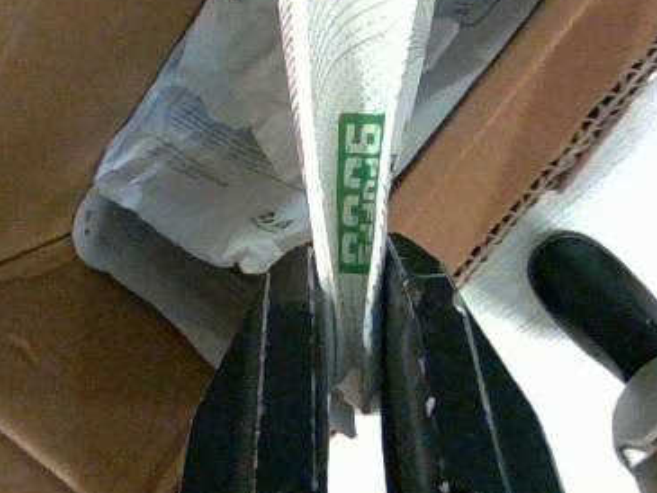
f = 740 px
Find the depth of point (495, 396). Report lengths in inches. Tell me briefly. The camera sees point (495, 396) at a depth of 3.0 inches.
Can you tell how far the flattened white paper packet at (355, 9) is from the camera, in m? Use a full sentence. From the viewpoint of this photo, the flattened white paper packet at (355, 9) is 0.073 metres away.
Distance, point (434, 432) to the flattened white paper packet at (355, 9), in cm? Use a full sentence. The vector from point (434, 432) to the flattened white paper packet at (355, 9) has a length of 4.2 centimetres.
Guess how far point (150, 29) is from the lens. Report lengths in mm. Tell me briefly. The distance between the lens and point (150, 29) is 399 millimetres.
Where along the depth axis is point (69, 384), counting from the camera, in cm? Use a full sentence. The estimated depth of point (69, 384) from the camera is 38.8 centimetres.
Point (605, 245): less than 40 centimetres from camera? No
